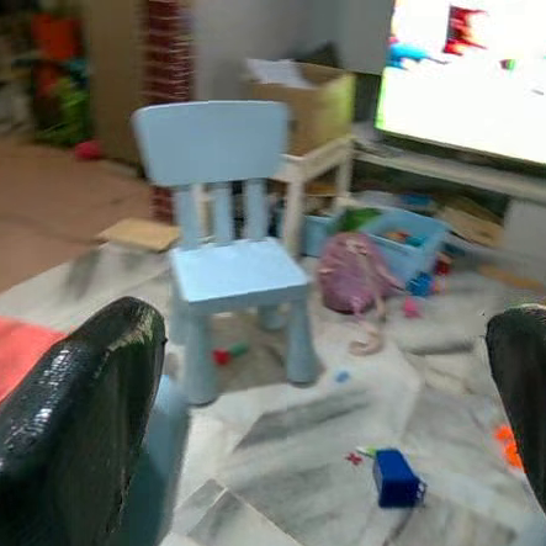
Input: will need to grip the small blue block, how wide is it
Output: 8.6cm
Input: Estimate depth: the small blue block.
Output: 100.7cm
